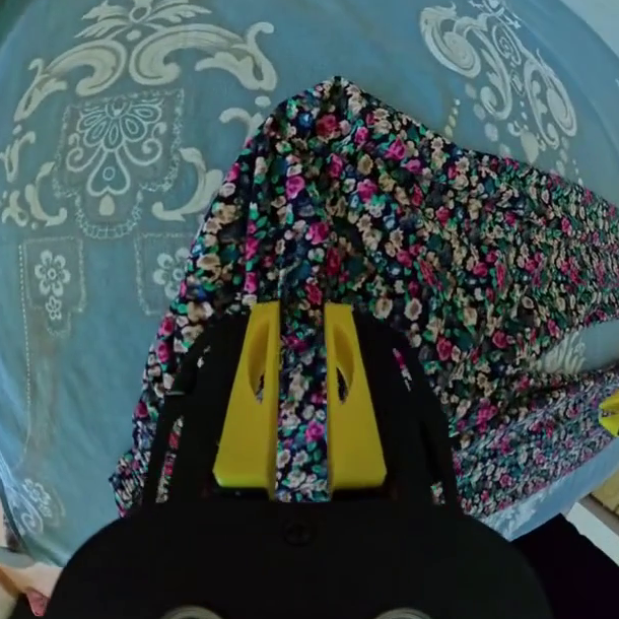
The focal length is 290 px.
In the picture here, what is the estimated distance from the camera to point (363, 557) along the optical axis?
0.041m

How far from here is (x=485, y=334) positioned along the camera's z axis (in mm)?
269

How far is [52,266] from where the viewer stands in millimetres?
186

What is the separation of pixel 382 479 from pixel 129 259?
23.0 cm

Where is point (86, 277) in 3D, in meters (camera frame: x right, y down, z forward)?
(-0.186, -0.028, 0.195)

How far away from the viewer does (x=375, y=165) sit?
22.5 centimetres

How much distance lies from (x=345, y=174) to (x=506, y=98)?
0.279 m

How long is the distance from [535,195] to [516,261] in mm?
93

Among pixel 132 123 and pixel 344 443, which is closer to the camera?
pixel 344 443

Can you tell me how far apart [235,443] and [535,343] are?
0.368 metres

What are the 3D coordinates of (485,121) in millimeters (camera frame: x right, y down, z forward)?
(205, -219, 254)

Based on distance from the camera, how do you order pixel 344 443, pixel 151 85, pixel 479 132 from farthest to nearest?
pixel 479 132 > pixel 151 85 > pixel 344 443

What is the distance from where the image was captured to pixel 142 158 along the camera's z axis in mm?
192

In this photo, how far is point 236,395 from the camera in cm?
8.1

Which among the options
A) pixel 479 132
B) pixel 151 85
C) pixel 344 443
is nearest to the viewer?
pixel 344 443

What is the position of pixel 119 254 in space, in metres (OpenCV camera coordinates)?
(-0.154, -0.046, 0.199)

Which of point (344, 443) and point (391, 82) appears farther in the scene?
point (391, 82)

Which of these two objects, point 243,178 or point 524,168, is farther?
point 524,168

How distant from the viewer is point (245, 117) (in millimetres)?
203

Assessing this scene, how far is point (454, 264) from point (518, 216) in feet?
0.390

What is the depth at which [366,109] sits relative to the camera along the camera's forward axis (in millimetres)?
208

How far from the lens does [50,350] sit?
193mm

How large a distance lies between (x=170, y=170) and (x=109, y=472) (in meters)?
0.290
